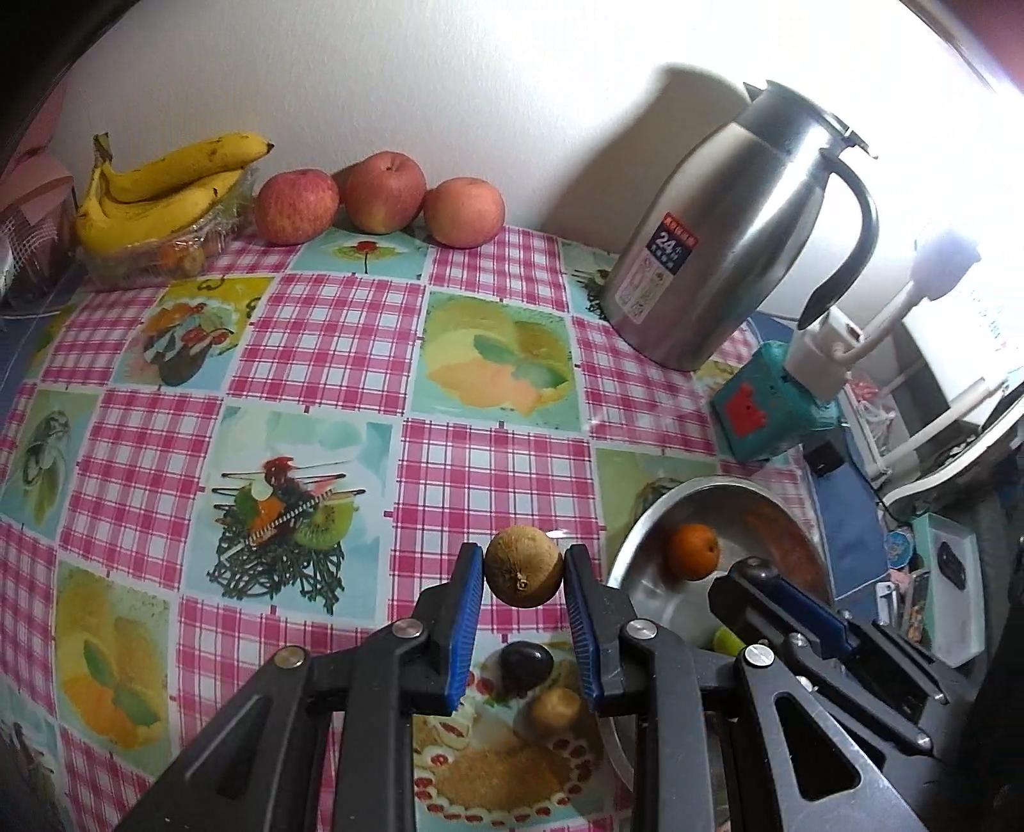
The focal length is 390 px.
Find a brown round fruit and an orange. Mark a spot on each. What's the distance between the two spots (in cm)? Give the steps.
Brown round fruit: pixel (520, 561), depth ~ 11.3 cm
Orange: pixel (691, 553), depth ~ 22.3 cm
Offset across the image ~ 11.2 cm
Depth offset = 22.3 - 11.3 = 11.0 cm
Distance = sqrt(offset across the image**2 + depth offset**2) = sqrt(11.2**2 + 11.0**2) = 15.7 cm
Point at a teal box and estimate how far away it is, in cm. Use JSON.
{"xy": [762, 408], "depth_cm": 27.2}
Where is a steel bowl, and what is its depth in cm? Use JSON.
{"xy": [748, 518], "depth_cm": 26.2}
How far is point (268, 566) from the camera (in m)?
0.17
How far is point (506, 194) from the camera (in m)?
0.34
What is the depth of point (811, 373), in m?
0.23
